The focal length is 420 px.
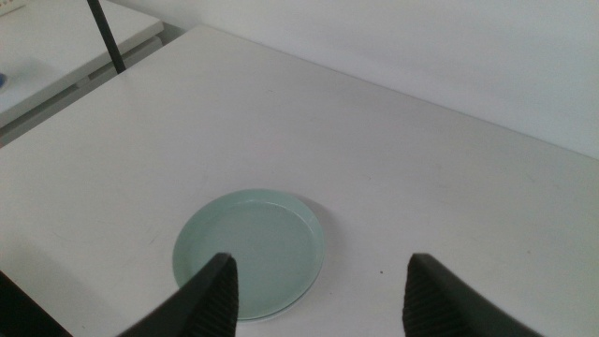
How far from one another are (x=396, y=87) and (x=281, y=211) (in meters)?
0.327

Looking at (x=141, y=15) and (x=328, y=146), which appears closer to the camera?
(x=328, y=146)

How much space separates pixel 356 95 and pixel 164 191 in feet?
1.179

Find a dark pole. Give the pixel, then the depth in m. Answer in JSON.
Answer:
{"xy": [104, 34], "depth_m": 0.794}

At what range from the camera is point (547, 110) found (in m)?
0.608

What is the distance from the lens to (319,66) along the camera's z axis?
80.7 centimetres

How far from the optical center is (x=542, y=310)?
461 mm

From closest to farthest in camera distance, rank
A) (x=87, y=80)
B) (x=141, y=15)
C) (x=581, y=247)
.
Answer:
(x=581, y=247)
(x=87, y=80)
(x=141, y=15)

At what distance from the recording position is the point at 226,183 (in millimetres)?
615

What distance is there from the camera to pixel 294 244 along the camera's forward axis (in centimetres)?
52.9

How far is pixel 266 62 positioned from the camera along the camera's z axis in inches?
32.61

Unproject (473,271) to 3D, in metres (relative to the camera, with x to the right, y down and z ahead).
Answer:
(0.211, 0.118, 0.498)

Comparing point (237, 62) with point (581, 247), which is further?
point (237, 62)

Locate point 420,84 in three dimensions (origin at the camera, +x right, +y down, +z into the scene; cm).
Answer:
(21.2, -14.3, 70.6)

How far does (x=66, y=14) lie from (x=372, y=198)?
2.893 ft

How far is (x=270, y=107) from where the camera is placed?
73.0 cm

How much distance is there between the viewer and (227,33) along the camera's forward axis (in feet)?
3.006

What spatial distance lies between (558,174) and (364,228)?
0.949ft
